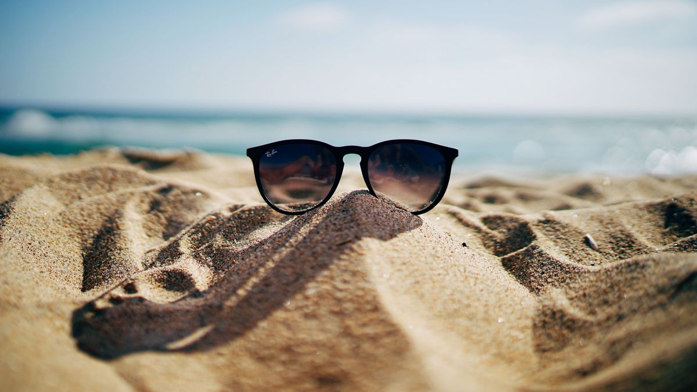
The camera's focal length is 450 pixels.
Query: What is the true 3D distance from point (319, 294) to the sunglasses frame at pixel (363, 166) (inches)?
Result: 4.5 inches.
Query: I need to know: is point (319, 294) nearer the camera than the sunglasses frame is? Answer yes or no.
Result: Yes.
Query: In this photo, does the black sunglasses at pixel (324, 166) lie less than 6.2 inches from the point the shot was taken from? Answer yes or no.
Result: No.
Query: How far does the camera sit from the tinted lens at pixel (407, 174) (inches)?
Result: 12.1 inches.
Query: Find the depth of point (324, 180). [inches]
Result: 12.3 inches.
